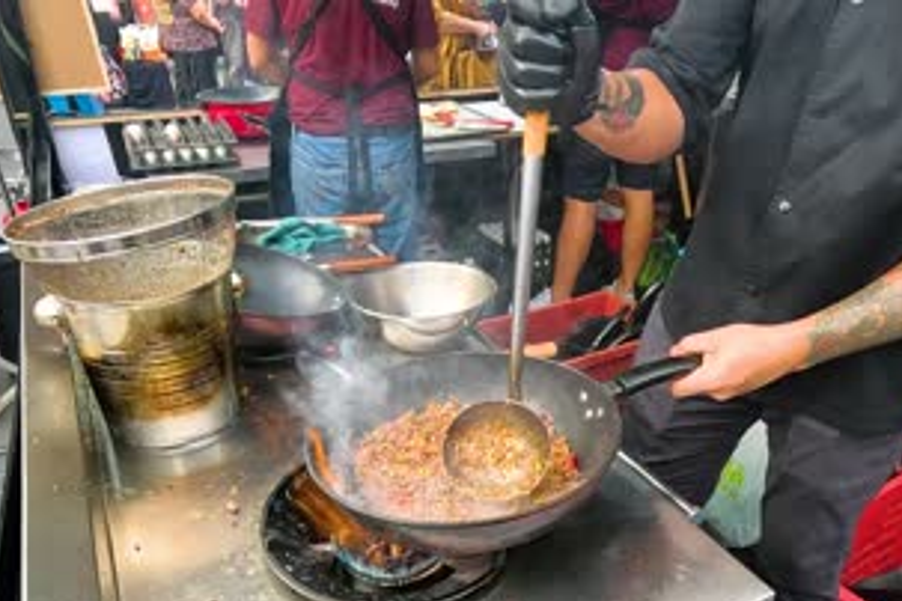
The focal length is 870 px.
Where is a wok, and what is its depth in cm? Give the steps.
Location: (486, 385)
Opposite edges: (314, 477), (695, 367)
Apparent size = sqrt((695 - 314)**2 + (477 - 367)**2) = 397 px
True size ~ 42.7 cm
Distance from the camera = focal length * true size / apparent size = 870 * 42.7 / 397 = 93.6 cm
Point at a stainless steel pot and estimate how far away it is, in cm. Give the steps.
Location: (144, 301)
Opposite edges: (105, 188), (192, 441)
Apparent size = sqrt((192 - 105)**2 + (441 - 188)**2) = 268 px
True size ~ 28.2 cm
Distance from the camera = focal length * true size / apparent size = 870 * 28.2 / 268 = 91.5 cm
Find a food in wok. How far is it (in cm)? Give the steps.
Location: (427, 480)
Opposite edges: (355, 465), (579, 471)
Apparent size = sqrt((579 - 355)**2 + (471 - 465)**2) = 224 px
True size ~ 22.5 cm
Distance from the camera = focal length * true size / apparent size = 870 * 22.5 / 224 = 87.4 cm
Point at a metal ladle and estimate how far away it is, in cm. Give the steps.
Location: (510, 412)
Opposite edges: (492, 498), (540, 114)
Apparent size = sqrt((540 - 492)**2 + (498 - 114)**2) = 387 px
True size ~ 40.2 cm
Distance from the camera = focal length * true size / apparent size = 870 * 40.2 / 387 = 90.4 cm
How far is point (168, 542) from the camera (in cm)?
84.6
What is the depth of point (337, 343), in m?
1.15
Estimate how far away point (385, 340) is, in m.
1.16
